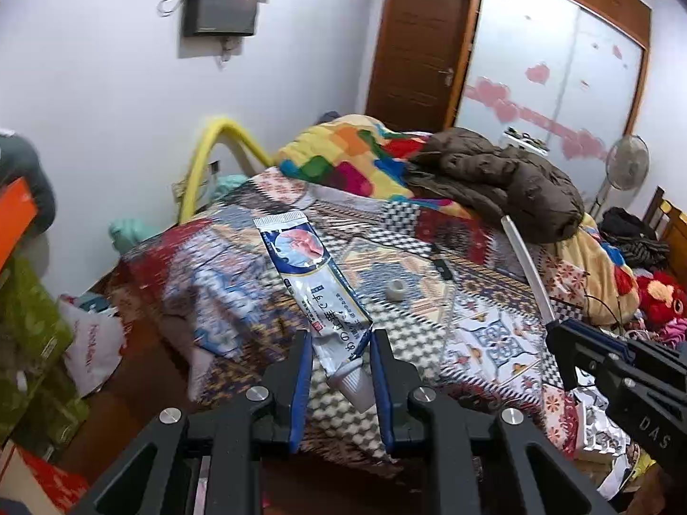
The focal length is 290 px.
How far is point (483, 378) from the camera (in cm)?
40.5
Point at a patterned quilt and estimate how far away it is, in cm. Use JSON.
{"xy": [466, 323], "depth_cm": 49.3}
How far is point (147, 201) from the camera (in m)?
1.04
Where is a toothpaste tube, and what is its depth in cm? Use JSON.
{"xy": [340, 323], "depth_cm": 12.1}
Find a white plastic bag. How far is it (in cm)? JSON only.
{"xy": [101, 332], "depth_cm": 67.1}
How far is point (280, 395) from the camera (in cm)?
7.9
